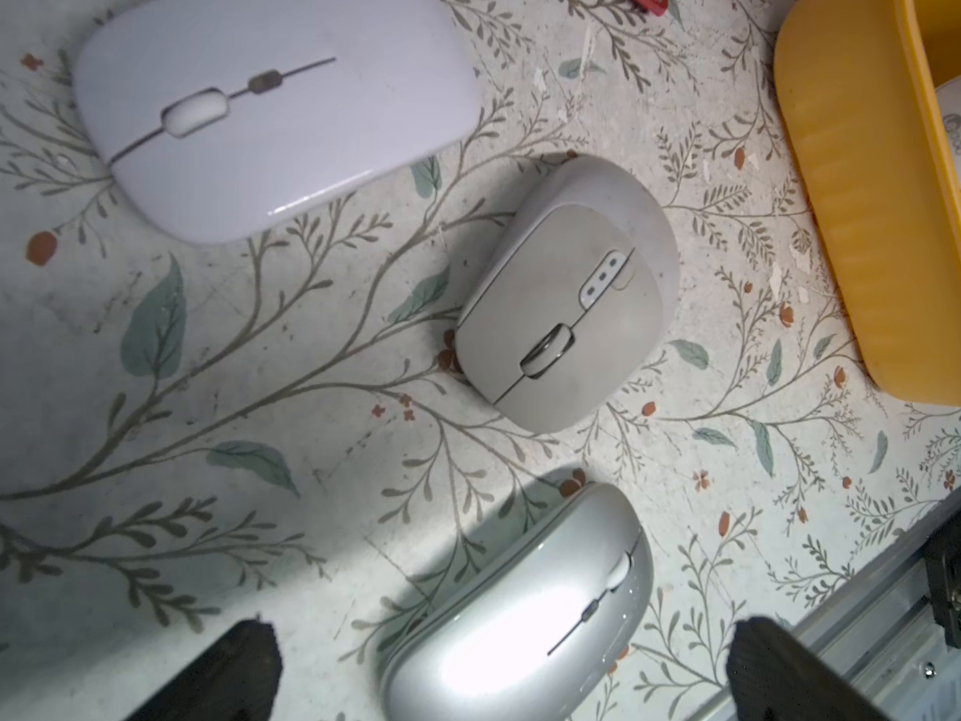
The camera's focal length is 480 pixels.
**Would you say the beige mouse at x=569, y=299 is wider than 4.4 centimetres? Yes or no?**
yes

**I'm trying to tell which is farther from the camera, the white mouse at x=273, y=91 or the silver mouse at x=524, y=691.**
the silver mouse

**Say how far the silver mouse at x=524, y=691 is from the white mouse at x=273, y=91. Roughly is fine. Say it as you would aloud.**
eighteen centimetres

**What's the span of the beige mouse at x=569, y=299 along its longest direction? Roughly is fine. Say it as you would aloud.**
nine centimetres

**What's the z-distance of the beige mouse at x=569, y=299 from the camera? Roughly is fine. Say it as you would aloud.**
fifteen centimetres

